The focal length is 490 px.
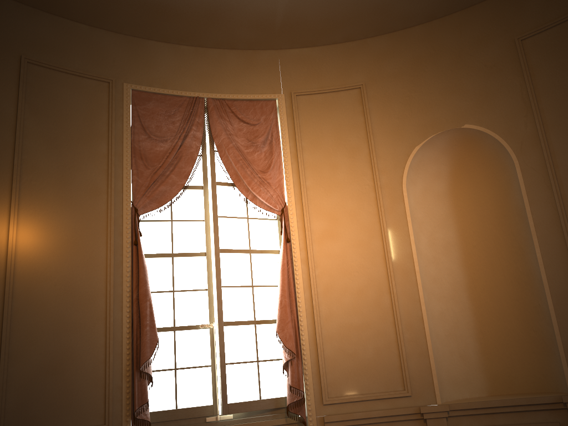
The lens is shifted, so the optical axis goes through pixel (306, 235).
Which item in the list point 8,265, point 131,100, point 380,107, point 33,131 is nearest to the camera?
point 8,265

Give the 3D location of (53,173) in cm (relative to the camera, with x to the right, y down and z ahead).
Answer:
(-191, -47, 371)

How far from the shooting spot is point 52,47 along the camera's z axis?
398 centimetres

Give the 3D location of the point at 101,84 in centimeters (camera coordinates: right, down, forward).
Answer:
(-172, -127, 413)

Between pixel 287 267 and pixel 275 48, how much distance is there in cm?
219

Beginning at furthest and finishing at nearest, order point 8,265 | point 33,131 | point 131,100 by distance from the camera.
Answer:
point 131,100, point 33,131, point 8,265

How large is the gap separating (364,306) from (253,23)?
2.68m

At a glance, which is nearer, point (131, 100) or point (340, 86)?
point (131, 100)

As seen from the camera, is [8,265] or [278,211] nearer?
[8,265]

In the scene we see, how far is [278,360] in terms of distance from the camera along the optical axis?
13.6ft

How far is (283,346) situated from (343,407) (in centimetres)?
68

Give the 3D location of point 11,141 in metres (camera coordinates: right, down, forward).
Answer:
(-2.15, -0.69, 3.58)

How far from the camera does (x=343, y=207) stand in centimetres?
433

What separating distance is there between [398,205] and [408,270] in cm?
58

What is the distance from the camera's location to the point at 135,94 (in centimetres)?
427

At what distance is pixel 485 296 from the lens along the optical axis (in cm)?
432

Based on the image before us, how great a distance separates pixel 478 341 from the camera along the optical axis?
167 inches

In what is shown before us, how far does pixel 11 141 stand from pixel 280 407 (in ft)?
9.47

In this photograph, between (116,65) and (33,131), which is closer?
(33,131)

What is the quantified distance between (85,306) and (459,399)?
3.03 m

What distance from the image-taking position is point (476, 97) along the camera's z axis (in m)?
4.27

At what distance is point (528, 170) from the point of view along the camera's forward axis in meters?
3.95

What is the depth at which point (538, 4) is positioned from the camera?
163 inches
